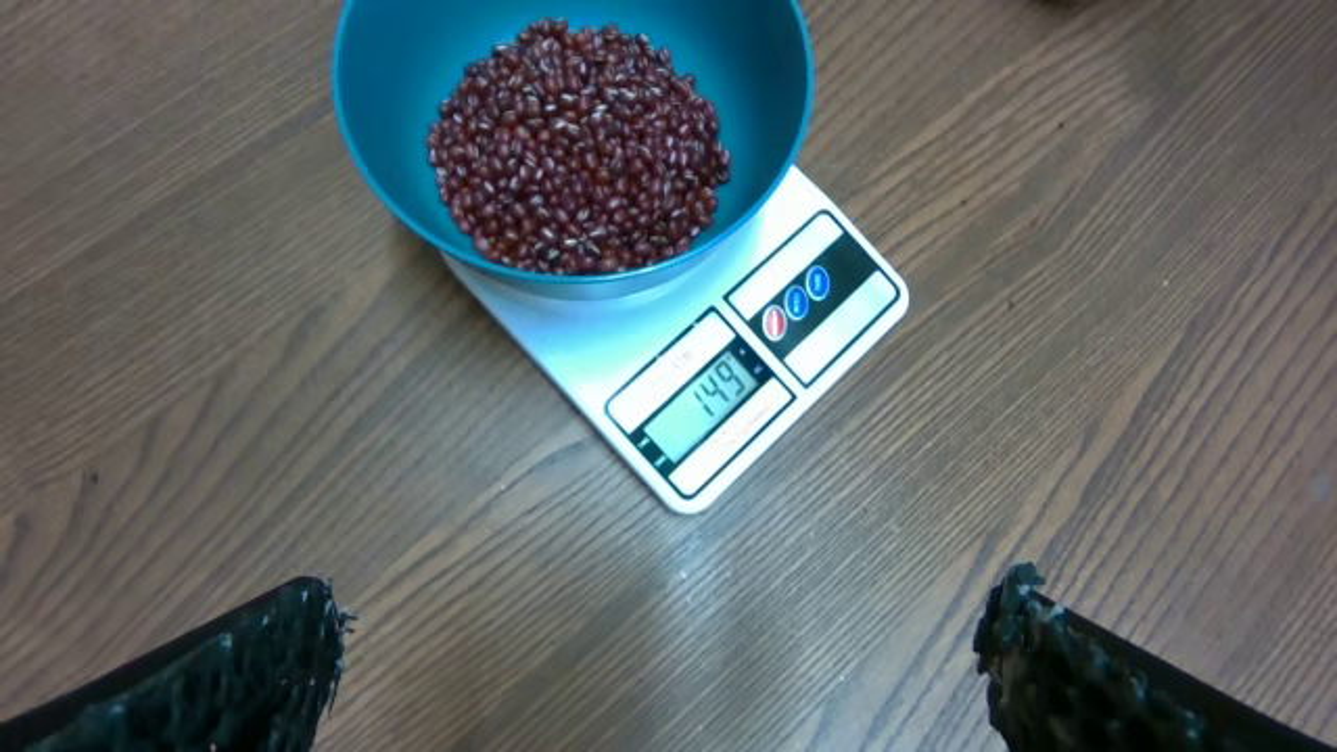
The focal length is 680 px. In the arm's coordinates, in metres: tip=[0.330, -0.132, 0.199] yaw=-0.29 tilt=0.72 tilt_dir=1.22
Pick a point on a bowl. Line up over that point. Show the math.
Bowl: at (400, 126)
Spot straight below the gripper: (642, 581)
Error right in the image ~ -0.100 m
Error up in the image ~ 0.172 m
Image right, in the arm's axes = (cos(yaw), sin(yaw)) = (cos(-0.29), sin(-0.29)) = (0.958, -0.286)
Image up, in the arm's axes = (-sin(yaw), cos(yaw)) = (0.286, 0.958)
Move = error right * image right + error up * image up = -0.100 * (0.958, -0.286) + 0.172 * (0.286, 0.958) = (-0.047, 0.193) m
Goal = tip + move = (0.330, -0.132) + (-0.047, 0.193) = (0.283, 0.061) m
Distance to move = sqrt((-0.047)**2 + 0.193**2) = 0.199 m
Lined up to begin with (within 0.02 m)? 0.199 >= 0.02, so no
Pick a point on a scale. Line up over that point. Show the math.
Scale: at (721, 387)
Spot straight below the gripper: (642, 581)
Error right in the image ~ 0.032 m
Error up in the image ~ 0.083 m
Image right, in the arm's axes = (cos(yaw), sin(yaw)) = (cos(-0.29), sin(-0.29)) = (0.958, -0.286)
Image up, in the arm's axes = (-sin(yaw), cos(yaw)) = (0.286, 0.958)
Move = error right * image right + error up * image up = 0.032 * (0.958, -0.286) + 0.083 * (0.286, 0.958) = (0.054, 0.070) m
Goal = tip + move = (0.330, -0.132) + (0.054, 0.070) = (0.384, -0.062) m
Distance to move = sqrt(0.054**2 + 0.070**2) = 0.088 m
Lined up to begin with (within 0.02 m)? 0.088 >= 0.02, so no
